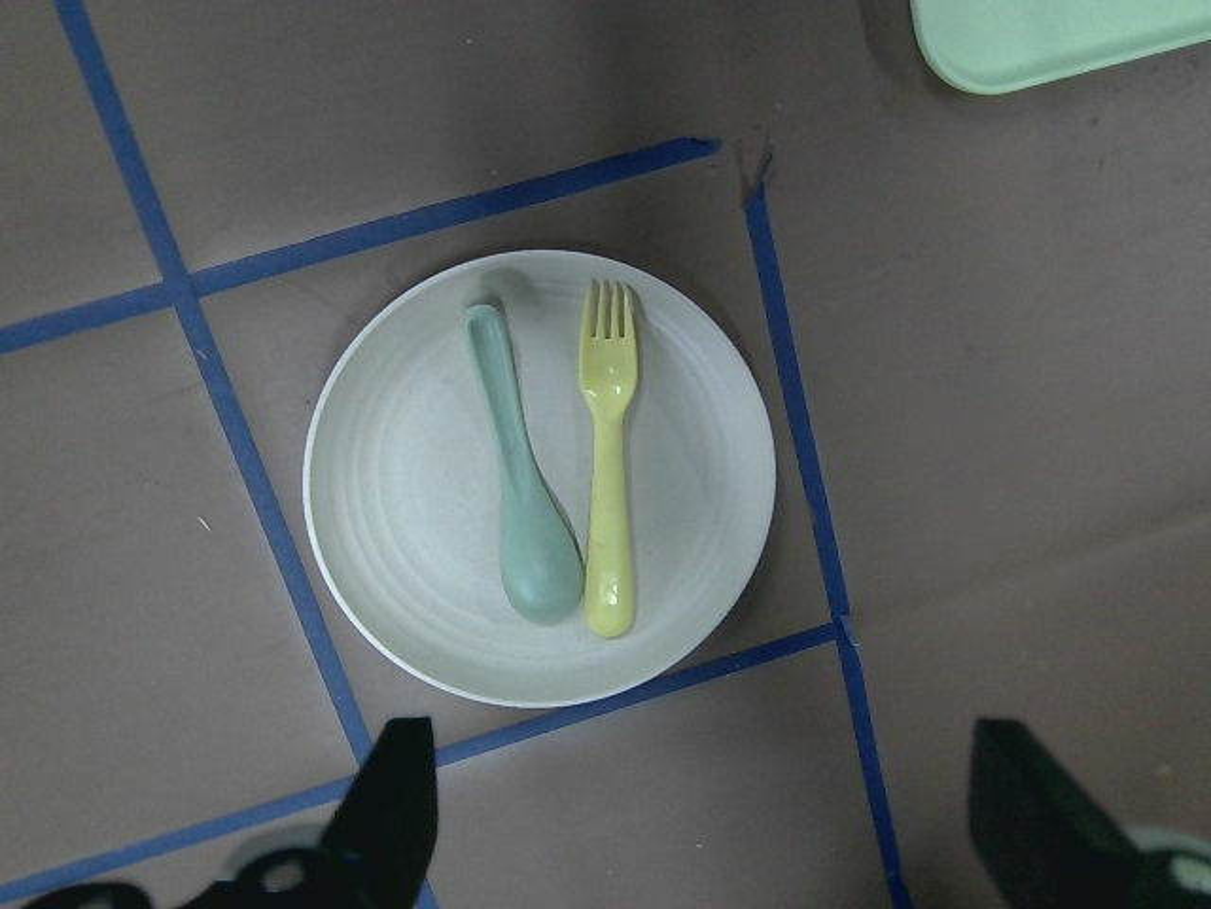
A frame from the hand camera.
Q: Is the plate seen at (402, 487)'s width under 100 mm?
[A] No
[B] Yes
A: [A] No
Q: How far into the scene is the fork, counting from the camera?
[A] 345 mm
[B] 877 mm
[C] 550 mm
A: [A] 345 mm
